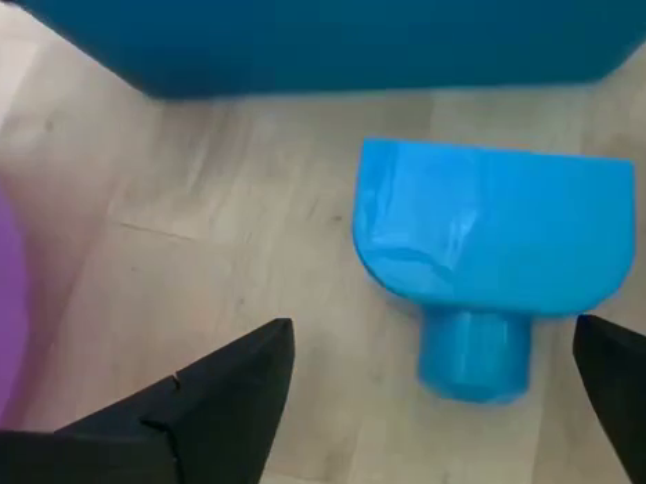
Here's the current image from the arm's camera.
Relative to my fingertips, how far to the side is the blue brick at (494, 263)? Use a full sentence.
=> The arm's lateral step to align the jaws with the blue brick at (494, 263) is 1.1cm right.
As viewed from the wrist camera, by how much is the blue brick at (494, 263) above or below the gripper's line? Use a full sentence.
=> From the hand camera's perspective, the blue brick at (494, 263) is offset from the gripper centerline by 2.2cm up.
